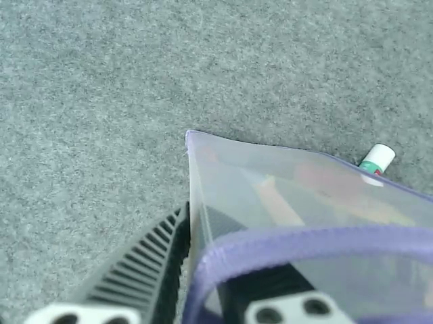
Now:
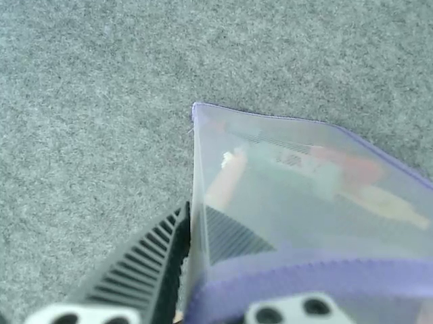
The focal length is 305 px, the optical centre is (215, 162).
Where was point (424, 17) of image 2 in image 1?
[400, 42]
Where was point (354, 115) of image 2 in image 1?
[339, 133]
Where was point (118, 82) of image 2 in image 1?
[117, 107]
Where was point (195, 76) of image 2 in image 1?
[189, 100]
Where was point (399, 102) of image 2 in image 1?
[380, 121]
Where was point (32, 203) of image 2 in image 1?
[35, 222]
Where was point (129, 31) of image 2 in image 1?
[127, 60]
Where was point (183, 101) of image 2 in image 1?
[177, 124]
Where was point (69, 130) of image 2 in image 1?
[71, 152]
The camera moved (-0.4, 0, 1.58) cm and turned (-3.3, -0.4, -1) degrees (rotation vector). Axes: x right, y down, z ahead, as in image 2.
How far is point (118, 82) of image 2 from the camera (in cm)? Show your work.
Same point in image 1: (117, 107)
Lens distortion: small
With the camera's turn undone = (117, 107) rotated by (3.3, 0.4, 1) degrees = (119, 87)
Disparity in y = 87 - 82 = 5 px, too small to triangulate
Estimated depth ~ 26.3 cm
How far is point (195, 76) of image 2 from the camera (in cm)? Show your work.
Same point in image 1: (189, 100)
Lens distortion: small
With the camera's turn undone = (189, 100) rotated by (3.3, 0.4, 1) degrees = (192, 81)
Disparity in y = 81 - 76 = 5 px, too small to triangulate
Estimated depth ~ 26.8 cm
